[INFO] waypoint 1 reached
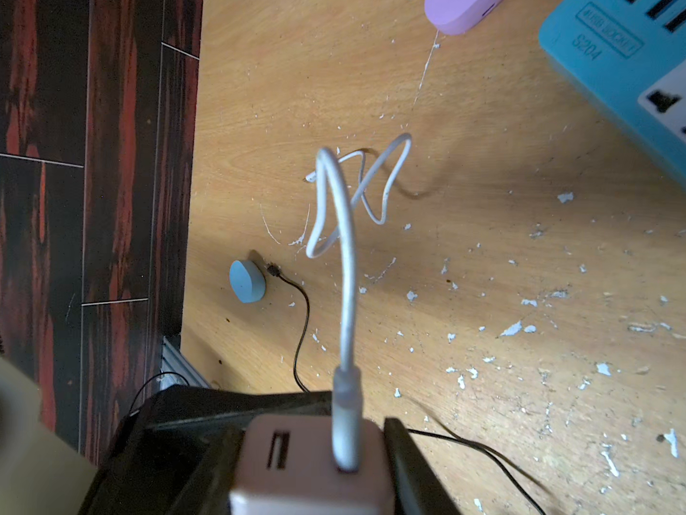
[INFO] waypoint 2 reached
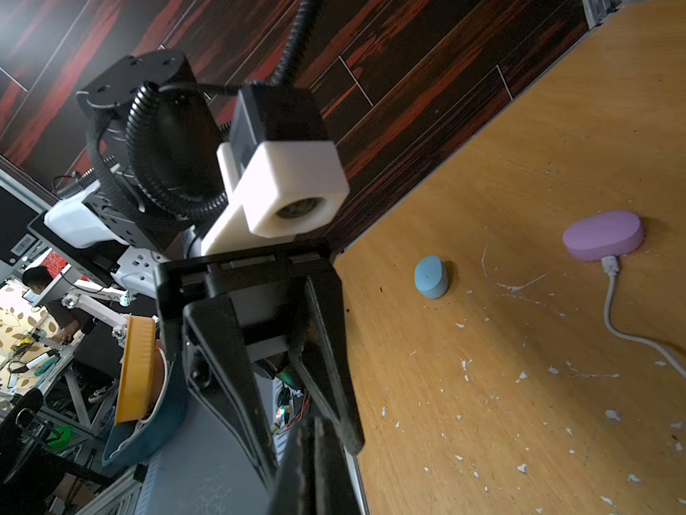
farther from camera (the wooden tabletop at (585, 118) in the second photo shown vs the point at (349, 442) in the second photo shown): The wooden tabletop at (585, 118) in the second photo shown.
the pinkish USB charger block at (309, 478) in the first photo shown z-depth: 73 millimetres.
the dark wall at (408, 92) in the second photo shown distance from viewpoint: 666 millimetres.
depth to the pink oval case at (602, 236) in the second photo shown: 353 millimetres.
